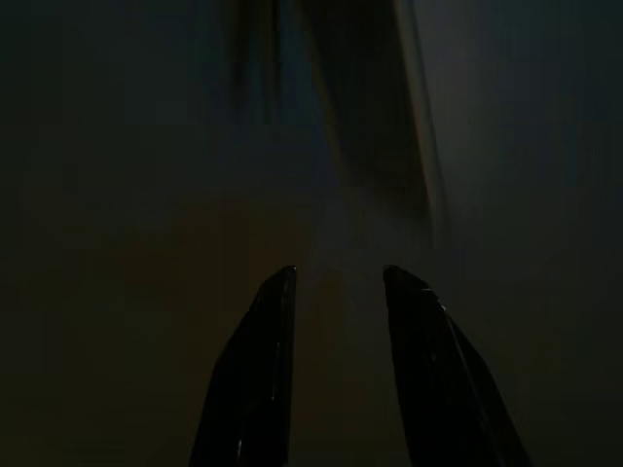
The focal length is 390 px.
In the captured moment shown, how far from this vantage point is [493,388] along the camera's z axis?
7.0 cm
